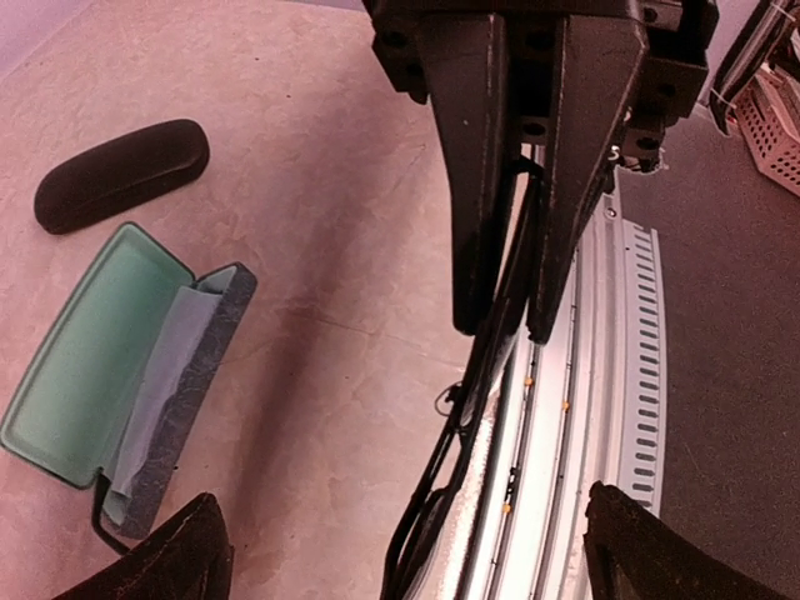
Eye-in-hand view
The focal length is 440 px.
How far past the fingertips, in the pointing direction, is the lid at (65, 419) in mm? Digits only.
Answer: 87
Where's the lid relative to the claw, left or right?
Answer: left
